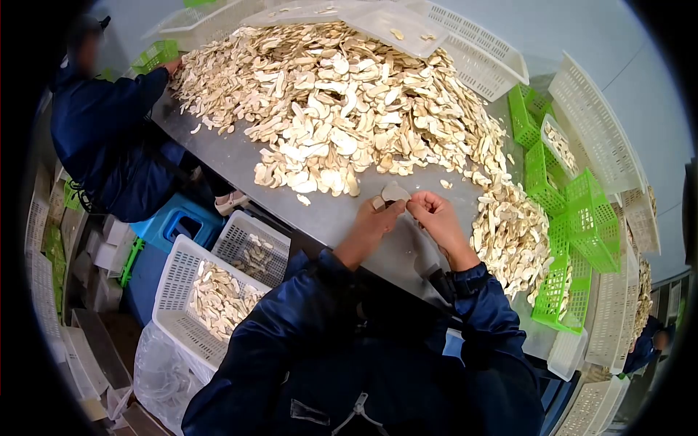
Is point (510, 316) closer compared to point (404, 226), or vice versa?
point (510, 316)

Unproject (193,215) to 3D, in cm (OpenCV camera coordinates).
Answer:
(-77.7, -0.1, 81.5)

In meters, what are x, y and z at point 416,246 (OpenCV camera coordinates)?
(0.115, 0.064, 0.449)

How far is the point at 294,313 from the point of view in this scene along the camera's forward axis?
0.327 m

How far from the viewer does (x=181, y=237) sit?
646mm

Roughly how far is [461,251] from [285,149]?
1.258 ft

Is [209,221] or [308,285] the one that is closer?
[308,285]

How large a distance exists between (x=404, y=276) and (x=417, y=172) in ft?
0.794

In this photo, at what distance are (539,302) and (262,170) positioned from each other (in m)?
0.785

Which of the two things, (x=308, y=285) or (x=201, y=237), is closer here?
(x=308, y=285)

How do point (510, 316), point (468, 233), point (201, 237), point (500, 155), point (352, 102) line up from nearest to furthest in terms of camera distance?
1. point (510, 316)
2. point (352, 102)
3. point (468, 233)
4. point (500, 155)
5. point (201, 237)

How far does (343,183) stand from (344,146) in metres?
0.077

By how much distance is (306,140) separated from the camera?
422mm

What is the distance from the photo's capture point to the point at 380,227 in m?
0.380

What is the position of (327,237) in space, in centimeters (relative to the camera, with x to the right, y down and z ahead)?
(-6.5, 4.3, 43.3)

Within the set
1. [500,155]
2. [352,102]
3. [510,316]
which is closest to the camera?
[510,316]

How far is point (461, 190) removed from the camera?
1.687 feet

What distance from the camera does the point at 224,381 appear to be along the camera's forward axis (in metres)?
0.163

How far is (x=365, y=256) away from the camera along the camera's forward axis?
398 mm

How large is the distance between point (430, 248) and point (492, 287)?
16.3cm

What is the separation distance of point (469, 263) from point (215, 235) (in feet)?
3.886

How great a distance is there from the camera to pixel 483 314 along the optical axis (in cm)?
31.0

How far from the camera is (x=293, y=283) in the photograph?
349 millimetres
